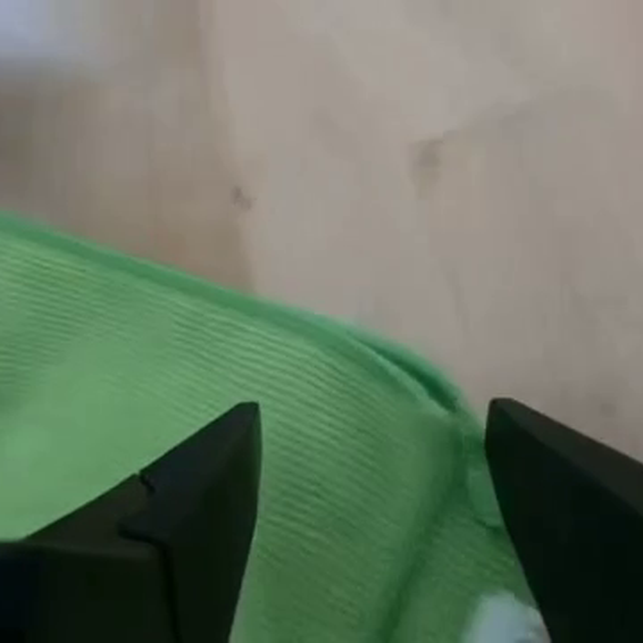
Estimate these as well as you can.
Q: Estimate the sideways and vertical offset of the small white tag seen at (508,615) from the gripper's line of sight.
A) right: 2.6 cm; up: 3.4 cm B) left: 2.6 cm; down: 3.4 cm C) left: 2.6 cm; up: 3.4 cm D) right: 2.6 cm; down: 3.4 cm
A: D
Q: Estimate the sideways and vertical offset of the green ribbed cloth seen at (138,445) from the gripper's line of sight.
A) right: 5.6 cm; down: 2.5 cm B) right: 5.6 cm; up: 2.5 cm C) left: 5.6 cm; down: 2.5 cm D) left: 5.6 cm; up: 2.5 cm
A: C
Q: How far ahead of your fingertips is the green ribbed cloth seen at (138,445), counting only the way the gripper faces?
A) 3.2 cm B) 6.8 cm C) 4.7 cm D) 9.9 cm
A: A
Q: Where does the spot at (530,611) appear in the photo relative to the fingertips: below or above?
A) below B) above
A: A
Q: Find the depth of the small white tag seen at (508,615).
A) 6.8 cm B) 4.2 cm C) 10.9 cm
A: C
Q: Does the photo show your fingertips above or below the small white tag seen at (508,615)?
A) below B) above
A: B
